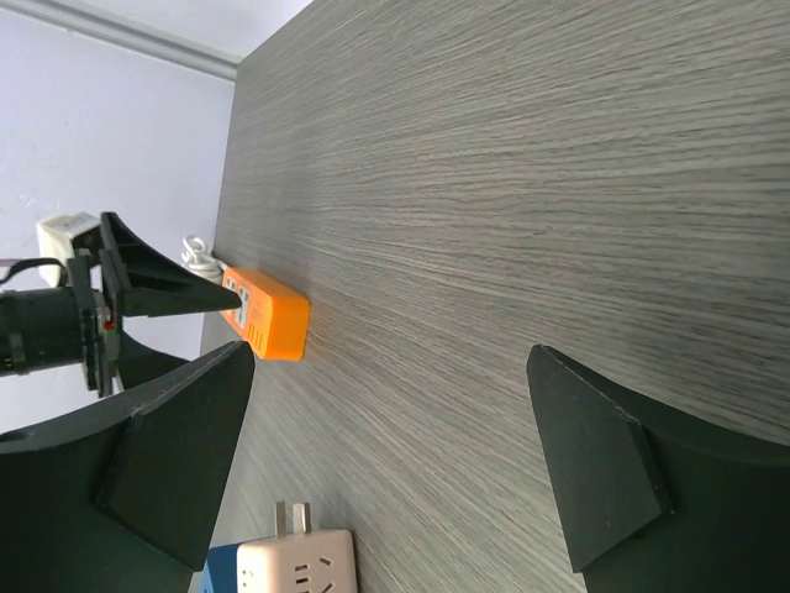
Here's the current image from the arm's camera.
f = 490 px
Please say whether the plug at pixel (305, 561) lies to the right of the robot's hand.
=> no
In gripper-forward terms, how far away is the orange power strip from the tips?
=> around 13.5 cm
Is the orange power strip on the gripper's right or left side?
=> left
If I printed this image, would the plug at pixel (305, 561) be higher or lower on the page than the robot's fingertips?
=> lower
